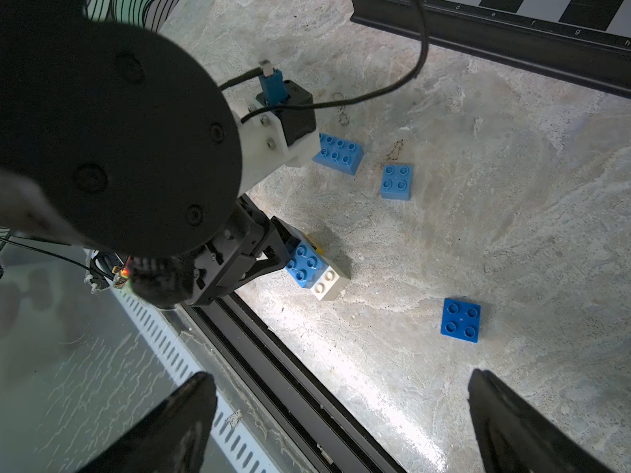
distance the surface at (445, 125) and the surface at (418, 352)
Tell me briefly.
Somewhere around 23.3 cm.
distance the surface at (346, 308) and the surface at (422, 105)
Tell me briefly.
Somewhere around 23.7 cm.
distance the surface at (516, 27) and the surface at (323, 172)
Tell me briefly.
Somewhere around 24.4 cm.
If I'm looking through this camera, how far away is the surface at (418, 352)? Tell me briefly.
Approximately 26.2 cm.
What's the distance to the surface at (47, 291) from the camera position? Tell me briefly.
The depth is 51.0 cm.
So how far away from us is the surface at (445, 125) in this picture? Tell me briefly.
29.0 cm from the camera.
